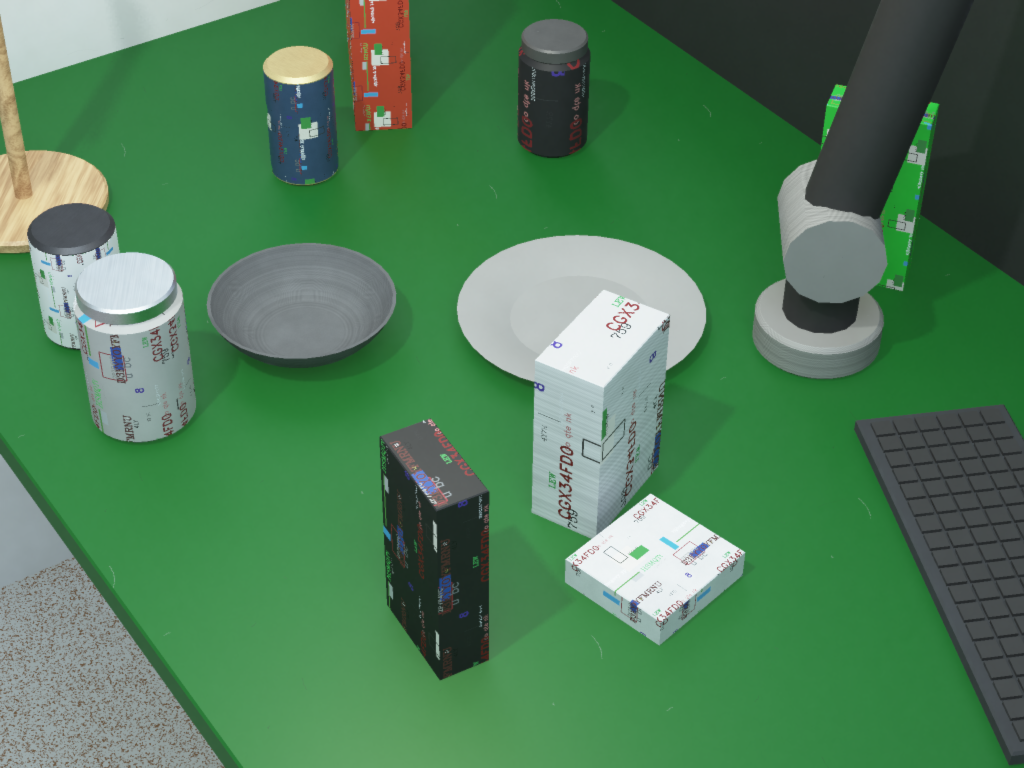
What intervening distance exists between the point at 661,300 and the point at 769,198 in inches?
8.23

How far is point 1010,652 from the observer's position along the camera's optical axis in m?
1.420

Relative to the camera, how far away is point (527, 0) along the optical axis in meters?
2.181

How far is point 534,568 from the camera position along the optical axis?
4.935ft

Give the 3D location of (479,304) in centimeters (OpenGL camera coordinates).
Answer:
(-2.9, 7.1, -173.7)

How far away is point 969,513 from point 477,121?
709mm

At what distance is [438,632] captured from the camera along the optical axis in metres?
1.383

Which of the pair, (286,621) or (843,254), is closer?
(286,621)

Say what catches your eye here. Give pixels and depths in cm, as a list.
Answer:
- box [598, 413]: 144.4 cm

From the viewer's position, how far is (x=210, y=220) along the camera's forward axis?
1852mm

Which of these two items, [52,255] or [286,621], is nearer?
[286,621]

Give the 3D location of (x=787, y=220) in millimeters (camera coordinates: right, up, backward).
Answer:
(230, 136, -1625)

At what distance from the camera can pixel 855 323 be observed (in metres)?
1.685

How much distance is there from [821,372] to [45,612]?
114.2 centimetres

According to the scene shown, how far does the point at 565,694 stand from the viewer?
4.618ft

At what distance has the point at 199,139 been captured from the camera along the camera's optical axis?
195.9cm

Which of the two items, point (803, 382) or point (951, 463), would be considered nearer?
point (951, 463)

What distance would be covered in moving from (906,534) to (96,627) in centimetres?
118.9
